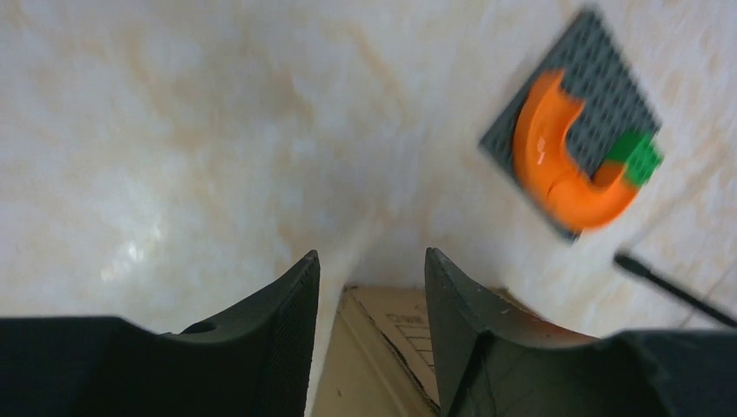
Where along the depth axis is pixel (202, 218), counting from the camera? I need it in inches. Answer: 8.3
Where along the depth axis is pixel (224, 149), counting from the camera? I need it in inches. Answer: 8.1
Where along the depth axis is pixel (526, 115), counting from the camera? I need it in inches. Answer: 9.8
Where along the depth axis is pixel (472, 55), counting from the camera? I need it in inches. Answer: 9.7
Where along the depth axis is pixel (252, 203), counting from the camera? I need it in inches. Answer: 8.6
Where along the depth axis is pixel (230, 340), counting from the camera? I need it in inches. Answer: 2.2
